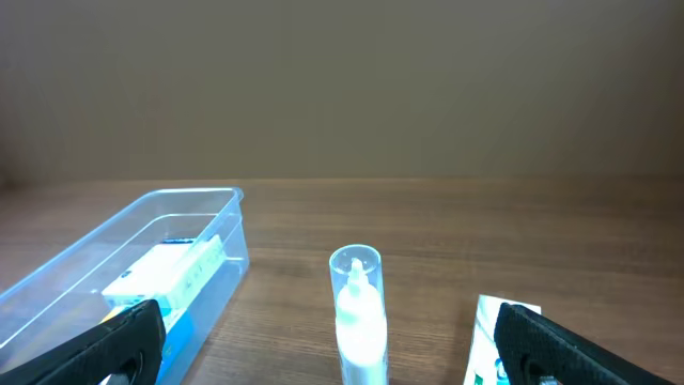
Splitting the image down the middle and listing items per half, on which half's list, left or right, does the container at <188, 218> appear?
left
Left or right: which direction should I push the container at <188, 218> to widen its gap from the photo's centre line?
left
